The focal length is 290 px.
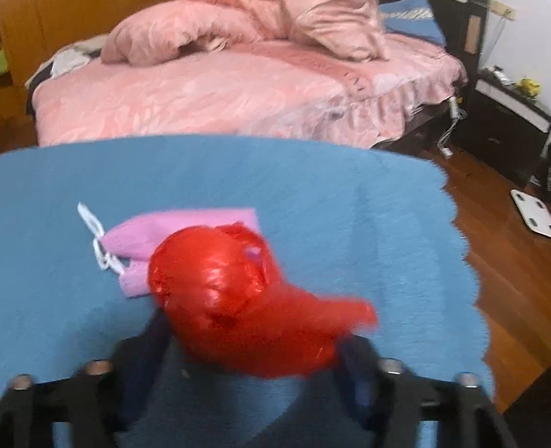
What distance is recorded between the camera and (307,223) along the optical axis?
0.17 meters

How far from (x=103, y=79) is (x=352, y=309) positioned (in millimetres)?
881

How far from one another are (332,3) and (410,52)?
2.121 ft

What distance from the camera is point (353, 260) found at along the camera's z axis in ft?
0.51

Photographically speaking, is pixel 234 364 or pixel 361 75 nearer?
pixel 234 364

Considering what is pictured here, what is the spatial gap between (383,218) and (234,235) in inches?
4.43

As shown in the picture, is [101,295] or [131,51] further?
[131,51]

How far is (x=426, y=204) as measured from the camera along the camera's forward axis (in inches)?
7.78

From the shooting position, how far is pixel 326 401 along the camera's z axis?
10.2 centimetres

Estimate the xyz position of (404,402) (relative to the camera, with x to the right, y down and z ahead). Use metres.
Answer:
(0.035, 0.045, 0.057)

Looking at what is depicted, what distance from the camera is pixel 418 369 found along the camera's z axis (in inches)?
4.38

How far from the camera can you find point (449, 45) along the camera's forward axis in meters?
1.24

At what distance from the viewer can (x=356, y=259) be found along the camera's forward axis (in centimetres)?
15.6

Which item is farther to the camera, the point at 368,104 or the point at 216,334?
the point at 368,104

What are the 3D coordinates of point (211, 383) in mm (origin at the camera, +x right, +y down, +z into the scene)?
(-26, 68, 105)

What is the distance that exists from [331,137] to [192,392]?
619mm

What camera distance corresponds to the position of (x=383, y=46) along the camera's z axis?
2.529 ft
